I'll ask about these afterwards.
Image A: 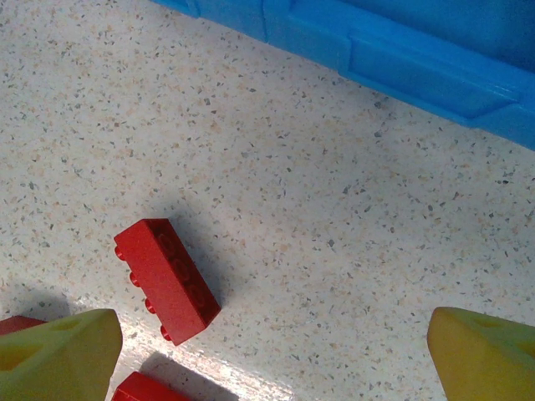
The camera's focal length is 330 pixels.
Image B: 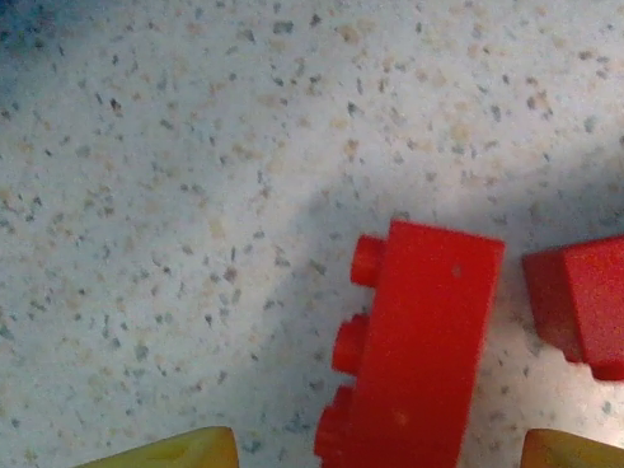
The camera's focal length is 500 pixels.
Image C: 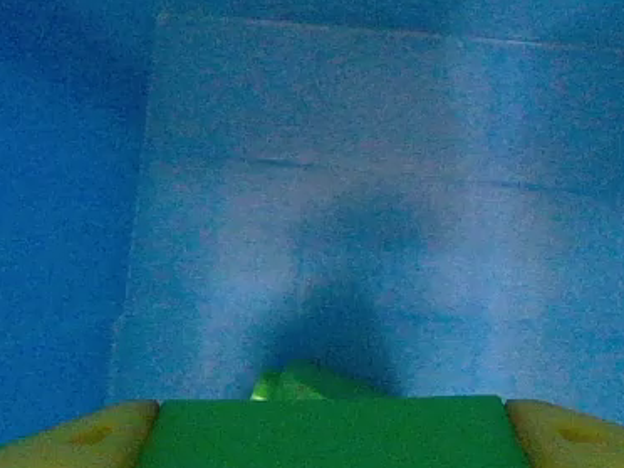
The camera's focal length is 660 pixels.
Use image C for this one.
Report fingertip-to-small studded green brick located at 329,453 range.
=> 0.6 in
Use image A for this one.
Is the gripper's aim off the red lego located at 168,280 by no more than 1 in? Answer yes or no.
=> no
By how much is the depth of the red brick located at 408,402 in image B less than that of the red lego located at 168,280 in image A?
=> 3.2 in
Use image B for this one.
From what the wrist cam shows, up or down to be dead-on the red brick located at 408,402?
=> up
